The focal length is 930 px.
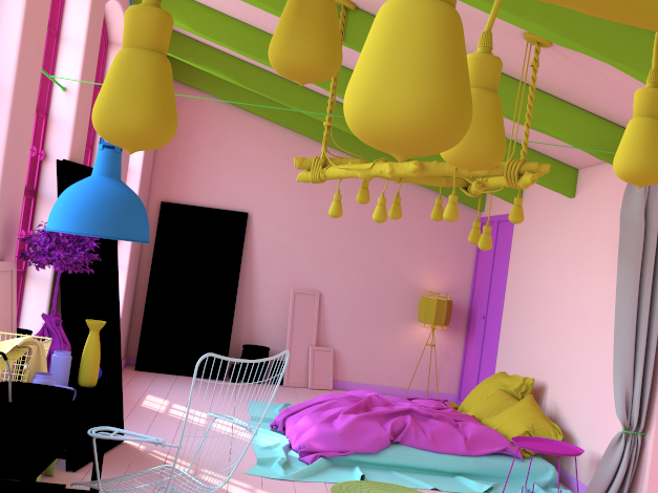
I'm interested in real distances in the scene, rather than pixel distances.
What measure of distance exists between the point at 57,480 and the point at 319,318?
6.44m

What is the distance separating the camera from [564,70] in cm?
634

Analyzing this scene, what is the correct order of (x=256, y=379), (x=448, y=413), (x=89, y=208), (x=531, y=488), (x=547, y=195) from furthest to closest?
(x=256, y=379) > (x=547, y=195) > (x=448, y=413) > (x=531, y=488) > (x=89, y=208)

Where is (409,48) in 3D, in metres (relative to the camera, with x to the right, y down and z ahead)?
(0.06, -0.15, 0.69)

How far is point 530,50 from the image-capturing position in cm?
603

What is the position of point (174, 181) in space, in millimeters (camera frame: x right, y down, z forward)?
(-2040, -856, 12406)

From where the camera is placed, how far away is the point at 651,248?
6.79 m

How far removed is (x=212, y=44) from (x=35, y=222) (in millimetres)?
4177

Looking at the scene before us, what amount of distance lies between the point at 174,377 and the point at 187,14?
4.93m

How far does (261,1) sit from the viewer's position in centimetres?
682

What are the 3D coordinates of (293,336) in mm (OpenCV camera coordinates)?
(-468, 1184, 12317)

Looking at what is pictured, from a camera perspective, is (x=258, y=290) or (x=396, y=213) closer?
(x=396, y=213)

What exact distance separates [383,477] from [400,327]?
16.6 feet

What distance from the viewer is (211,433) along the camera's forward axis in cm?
860

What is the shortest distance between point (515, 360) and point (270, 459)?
3.76 metres

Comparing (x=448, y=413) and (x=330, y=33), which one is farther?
(x=448, y=413)

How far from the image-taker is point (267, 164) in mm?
12510

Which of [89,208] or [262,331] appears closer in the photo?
[89,208]

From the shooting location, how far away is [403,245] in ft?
41.5

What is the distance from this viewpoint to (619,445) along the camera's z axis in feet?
22.6

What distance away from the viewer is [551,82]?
22.0 feet

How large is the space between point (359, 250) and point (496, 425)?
4423 mm

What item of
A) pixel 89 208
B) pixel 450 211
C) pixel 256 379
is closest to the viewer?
pixel 89 208
